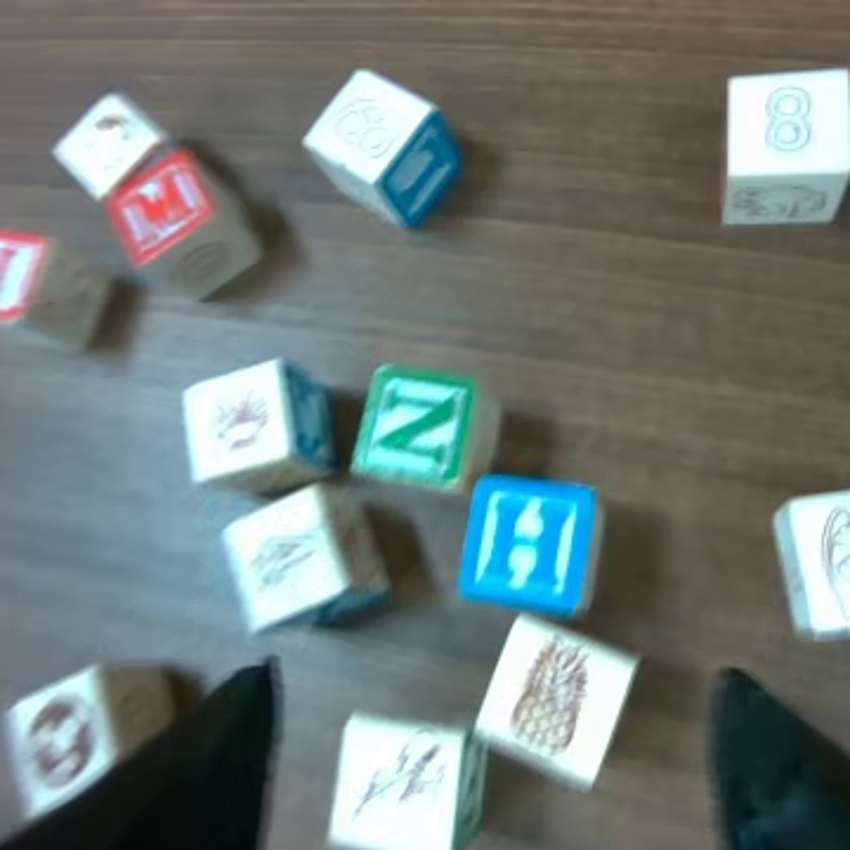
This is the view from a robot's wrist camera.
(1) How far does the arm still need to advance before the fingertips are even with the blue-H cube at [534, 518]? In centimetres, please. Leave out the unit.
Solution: 9.0
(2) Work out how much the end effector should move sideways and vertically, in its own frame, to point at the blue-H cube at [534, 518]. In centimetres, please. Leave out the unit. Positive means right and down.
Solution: (1.0, 2.9)
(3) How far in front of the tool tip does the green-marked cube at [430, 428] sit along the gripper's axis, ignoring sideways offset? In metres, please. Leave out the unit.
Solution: 0.109
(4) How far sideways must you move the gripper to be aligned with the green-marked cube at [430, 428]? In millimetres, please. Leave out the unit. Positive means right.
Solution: -17
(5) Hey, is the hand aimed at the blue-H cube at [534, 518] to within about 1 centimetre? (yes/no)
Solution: No
